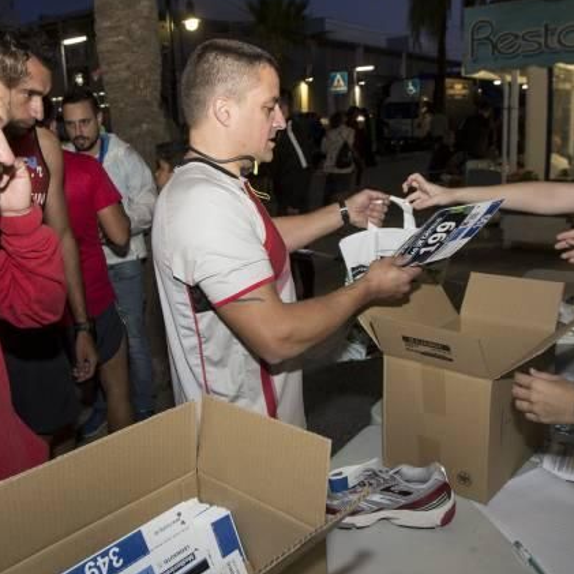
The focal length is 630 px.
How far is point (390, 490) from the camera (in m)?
1.634
